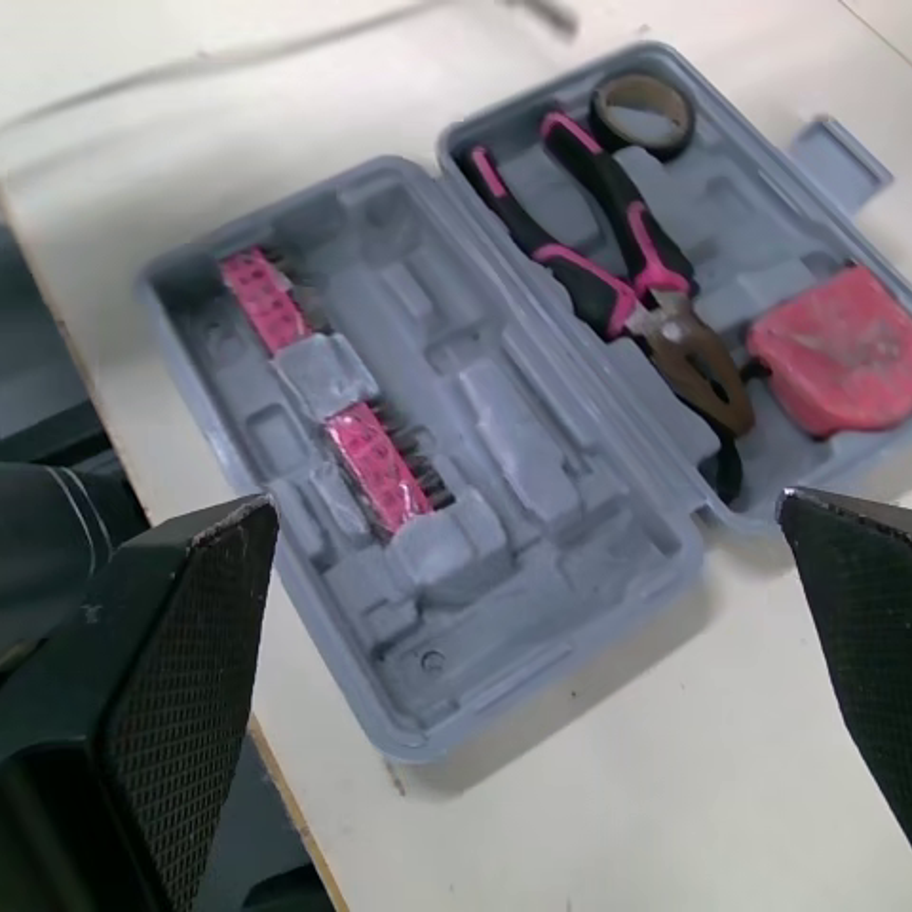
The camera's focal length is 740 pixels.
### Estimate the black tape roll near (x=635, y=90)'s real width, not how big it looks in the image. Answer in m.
The span of the black tape roll near (x=635, y=90) from edge to edge is 0.05 m.

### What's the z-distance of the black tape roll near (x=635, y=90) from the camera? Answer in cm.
The black tape roll near (x=635, y=90) sits 32 cm from the camera.

